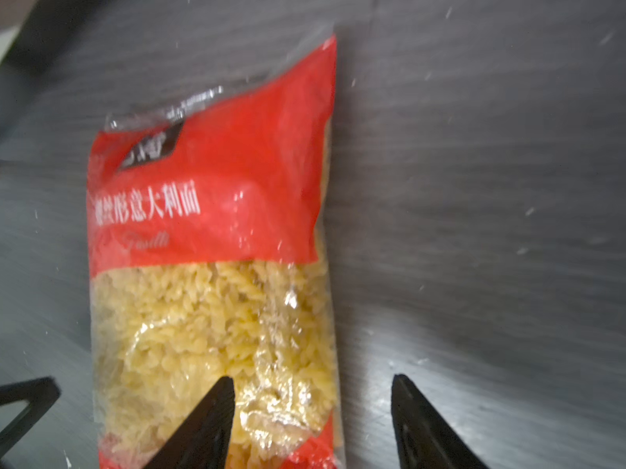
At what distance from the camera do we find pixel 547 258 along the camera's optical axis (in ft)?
0.310

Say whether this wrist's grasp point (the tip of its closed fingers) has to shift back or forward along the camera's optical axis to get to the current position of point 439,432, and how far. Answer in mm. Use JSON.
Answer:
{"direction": "back", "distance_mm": 29}

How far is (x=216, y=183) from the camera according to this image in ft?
0.364

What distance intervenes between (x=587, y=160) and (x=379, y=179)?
0.071 metres

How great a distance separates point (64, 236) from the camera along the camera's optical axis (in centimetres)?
25.3

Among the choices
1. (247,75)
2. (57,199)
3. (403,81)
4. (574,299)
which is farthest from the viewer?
(57,199)

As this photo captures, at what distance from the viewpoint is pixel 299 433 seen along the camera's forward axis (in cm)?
10.8

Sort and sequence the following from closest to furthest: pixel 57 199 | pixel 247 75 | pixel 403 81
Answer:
pixel 403 81 < pixel 247 75 < pixel 57 199

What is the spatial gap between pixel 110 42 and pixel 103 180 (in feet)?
0.421

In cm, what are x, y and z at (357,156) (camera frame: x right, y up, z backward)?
(2.1, 3.4, -12.5)

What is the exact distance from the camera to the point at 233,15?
5.96 inches

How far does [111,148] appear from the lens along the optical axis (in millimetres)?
155

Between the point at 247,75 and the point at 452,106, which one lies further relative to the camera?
the point at 247,75

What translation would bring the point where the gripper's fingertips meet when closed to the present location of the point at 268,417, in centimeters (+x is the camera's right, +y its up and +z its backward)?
(-2.1, -2.0, -1.6)

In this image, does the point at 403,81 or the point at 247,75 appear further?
the point at 247,75

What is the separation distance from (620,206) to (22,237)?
0.476 meters

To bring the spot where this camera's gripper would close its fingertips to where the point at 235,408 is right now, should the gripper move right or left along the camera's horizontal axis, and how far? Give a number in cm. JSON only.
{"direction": "left", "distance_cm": 2.5}

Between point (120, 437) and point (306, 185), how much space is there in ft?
0.539

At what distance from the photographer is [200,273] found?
0.120 m

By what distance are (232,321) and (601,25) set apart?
168 mm

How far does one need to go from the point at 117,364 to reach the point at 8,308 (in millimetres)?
318

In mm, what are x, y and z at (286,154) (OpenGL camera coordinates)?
(-10, 30, -106)

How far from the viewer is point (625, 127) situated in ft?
0.277

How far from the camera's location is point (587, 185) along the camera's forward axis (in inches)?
3.51

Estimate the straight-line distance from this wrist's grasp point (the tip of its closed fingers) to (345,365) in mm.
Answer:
41

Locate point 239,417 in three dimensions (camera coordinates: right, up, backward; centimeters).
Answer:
(-2.1, -5.0, -7.7)

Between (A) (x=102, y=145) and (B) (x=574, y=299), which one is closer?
(B) (x=574, y=299)
